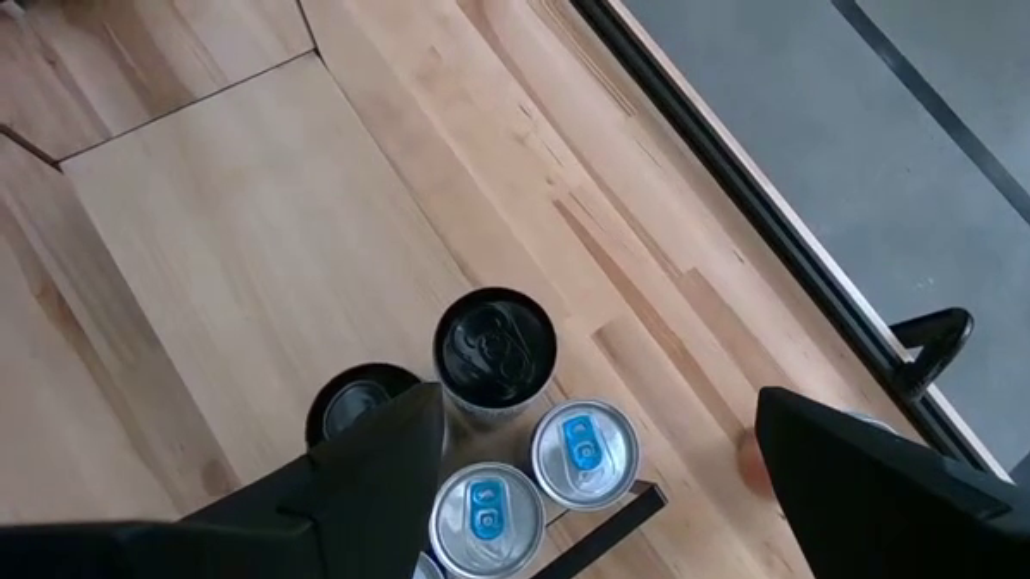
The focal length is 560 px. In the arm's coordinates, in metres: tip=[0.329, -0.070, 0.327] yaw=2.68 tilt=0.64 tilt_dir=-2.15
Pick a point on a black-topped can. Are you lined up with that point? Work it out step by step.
Black-topped can: pixel (495, 347)
Spot straight below the gripper: (553, 441)
Offset right in the picture ≈ -0.028 m
Offset up in the picture ≈ 0.040 m
Picture right, in the arm's axes = (cos(yaw), sin(yaw)) = (cos(2.68), sin(2.68)) = (-0.895, 0.445)
Picture up, in the arm's axes = (-sin(yaw), cos(yaw)) = (-0.445, -0.895)
Move = offset right * picture right + offset up * picture up = -0.028 * (-0.895, 0.445) + 0.040 * (-0.445, -0.895) = (0.007, -0.048) m
Target = tip + move = (0.329, -0.070) + (0.007, -0.048) = (0.336, -0.118) m
Distance to move = sqrt(0.007^2 + (-0.048)^2) = 0.049 m
Lined up (within 0.02 m)? 0.049 >= 0.02, so no
